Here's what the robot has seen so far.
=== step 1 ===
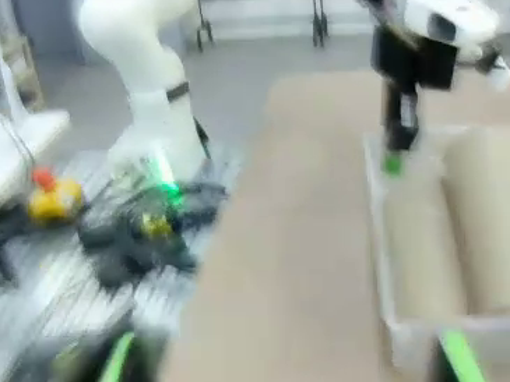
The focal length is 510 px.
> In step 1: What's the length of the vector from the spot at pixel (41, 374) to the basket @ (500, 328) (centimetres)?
51.8 centimetres.
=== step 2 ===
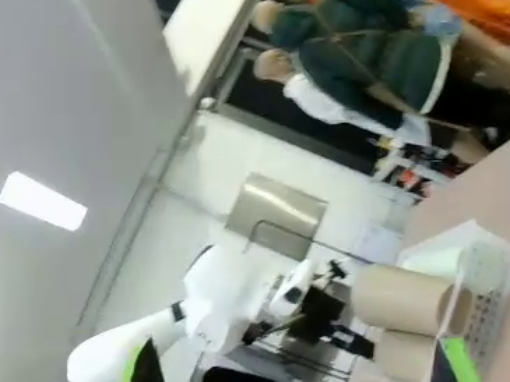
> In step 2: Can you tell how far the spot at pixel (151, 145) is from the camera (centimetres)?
409.7 centimetres.
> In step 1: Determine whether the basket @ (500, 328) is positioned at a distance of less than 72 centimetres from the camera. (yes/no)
Yes.
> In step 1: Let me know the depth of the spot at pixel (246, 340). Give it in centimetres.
44.9 centimetres.
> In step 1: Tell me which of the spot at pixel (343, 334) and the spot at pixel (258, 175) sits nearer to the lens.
The spot at pixel (343, 334).
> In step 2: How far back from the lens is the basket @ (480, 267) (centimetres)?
51.8 centimetres.
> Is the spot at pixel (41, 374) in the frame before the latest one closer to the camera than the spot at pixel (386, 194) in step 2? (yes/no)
Yes.
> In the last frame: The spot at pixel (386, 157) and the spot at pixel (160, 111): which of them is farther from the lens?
The spot at pixel (160, 111).
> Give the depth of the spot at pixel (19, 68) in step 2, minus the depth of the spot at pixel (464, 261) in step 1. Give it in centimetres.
173.8 centimetres.
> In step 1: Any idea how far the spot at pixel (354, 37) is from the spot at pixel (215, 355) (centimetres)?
383.5 centimetres.
